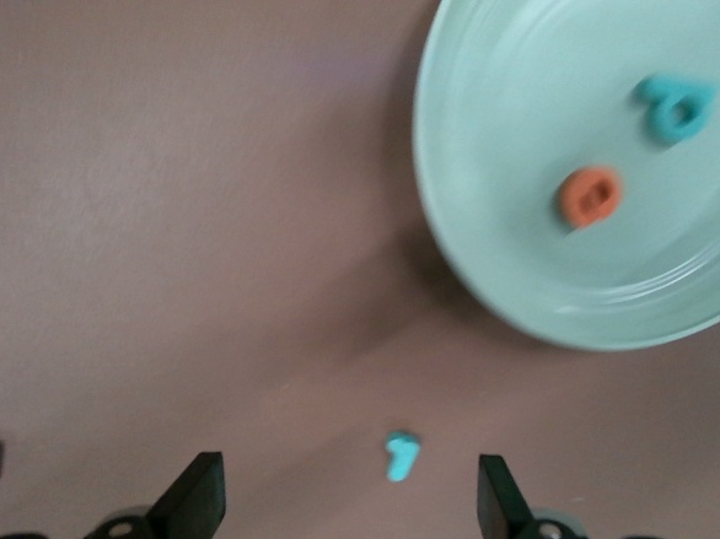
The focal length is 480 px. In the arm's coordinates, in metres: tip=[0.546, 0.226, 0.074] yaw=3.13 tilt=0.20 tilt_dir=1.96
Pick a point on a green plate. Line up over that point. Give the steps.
Green plate: pixel (526, 101)
Where the gripper would land: (350, 369)
Offset right in the picture: about 0.079 m
Offset up in the picture: about 0.124 m
Picture right, in the arm's axes = (cos(yaw), sin(yaw)) = (cos(3.13), sin(3.13)) = (-1.000, 0.012)
Picture up, in the arm's axes = (-sin(yaw), cos(yaw)) = (-0.012, -1.000)
Move = offset right * picture right + offset up * picture up = 0.079 * (-1.000, 0.012) + 0.124 * (-0.012, -1.000) = (-0.080, -0.123) m
New position = tip + move = (0.546, 0.226) + (-0.080, -0.123) = (0.466, 0.103) m
Length of the move = sqrt((-0.080)^2 + (-0.123)^2) = 0.147 m
Lined up before the move (within 0.02 m)? 0.147 >= 0.02, so no
